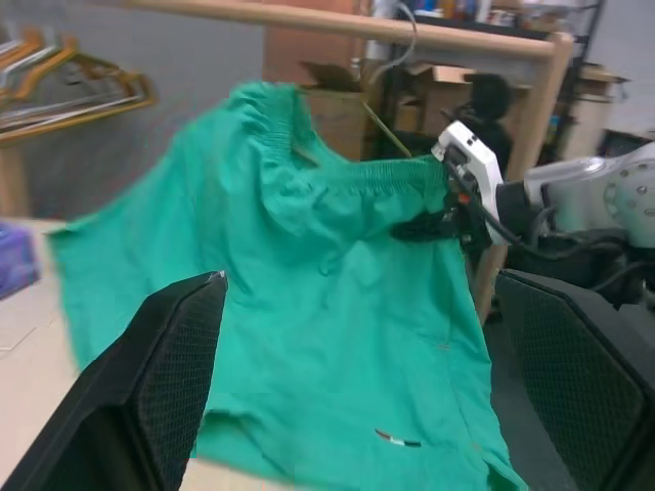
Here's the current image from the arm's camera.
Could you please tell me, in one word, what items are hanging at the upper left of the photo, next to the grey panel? Hangers
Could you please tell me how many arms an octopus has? Eight arms
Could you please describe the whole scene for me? A green garment with an elastic waistband is being held up by a white and black robotic gripper on the right, with a wooden rack around it. Several hangers are at the upper left above a pale tabletop, and dark gripper parts show at the lower edges. Shelves and cardboard boxes are blurred in the background.
How far into the scene is the spot at (272, 207), counting from the camera? Round it. 40 cm
Please report the distance between the lens and the spot at (79, 60). Round it. 57 cm
Tell me if the shorts seen at (338, 308) is beyond 90 cm from the camera. no
In the actual world, the shorts seen at (338, 308) is how far from the spot at (629, 232)? Round it. 24 cm
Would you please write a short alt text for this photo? A robotic gripper holds up a green garment by its elastic waistband near a wooden rack.
